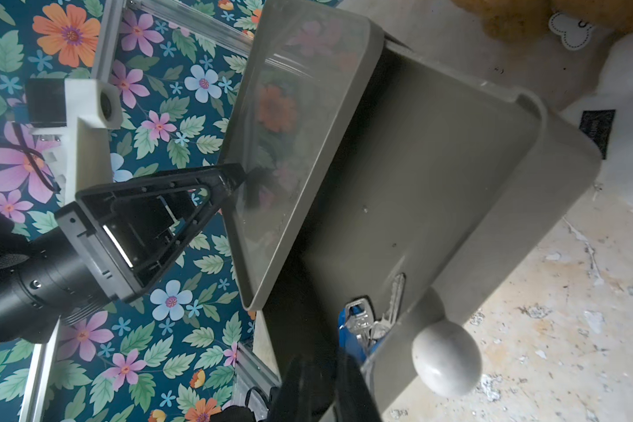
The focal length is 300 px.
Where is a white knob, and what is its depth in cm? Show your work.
Location: (446, 353)
Endpoints: (418, 374), (476, 345)
Size in the image = sqrt((476 - 418)**2 + (374 - 345)**2) = 65 px
Physical size ~ 2.7 cm
Distance from the camera = focal length * physical size / size in the image = 300 * 2.7 / 65 = 12.5 cm
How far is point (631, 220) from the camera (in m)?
0.214
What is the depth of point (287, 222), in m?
0.188
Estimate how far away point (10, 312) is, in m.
0.199
